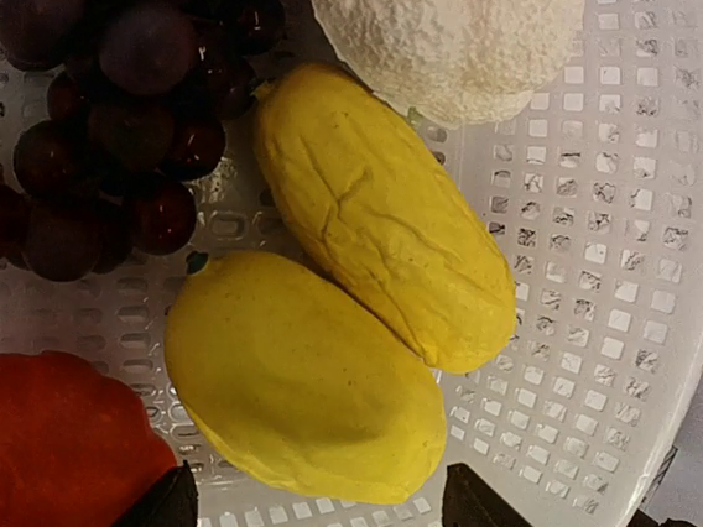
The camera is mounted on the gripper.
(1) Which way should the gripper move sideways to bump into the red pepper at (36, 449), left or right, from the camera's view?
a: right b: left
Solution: b
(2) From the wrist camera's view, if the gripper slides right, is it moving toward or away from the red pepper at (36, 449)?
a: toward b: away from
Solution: b
